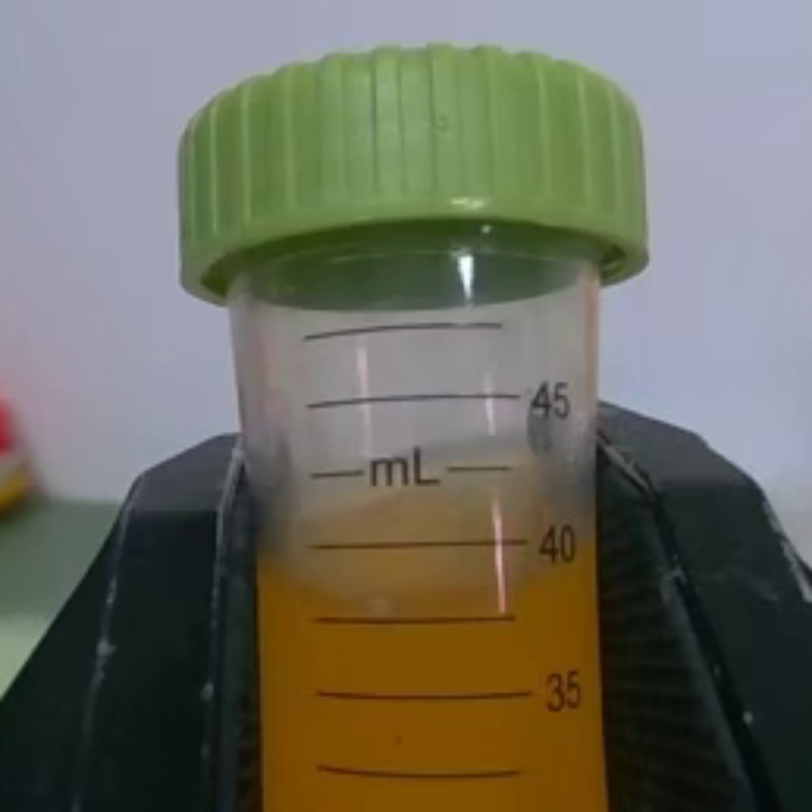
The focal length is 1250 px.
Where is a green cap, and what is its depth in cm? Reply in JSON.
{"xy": [396, 133], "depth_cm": 7.7}
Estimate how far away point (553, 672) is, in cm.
8.2
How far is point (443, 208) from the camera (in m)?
0.076
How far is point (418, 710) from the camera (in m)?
0.081
